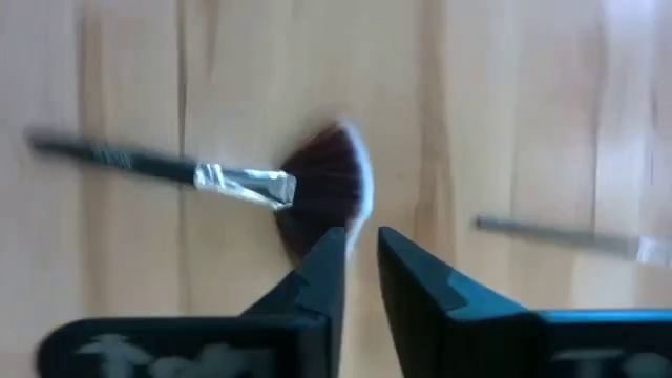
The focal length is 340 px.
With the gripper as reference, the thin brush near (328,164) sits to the left.
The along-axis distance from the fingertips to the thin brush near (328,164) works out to 0.07 metres.
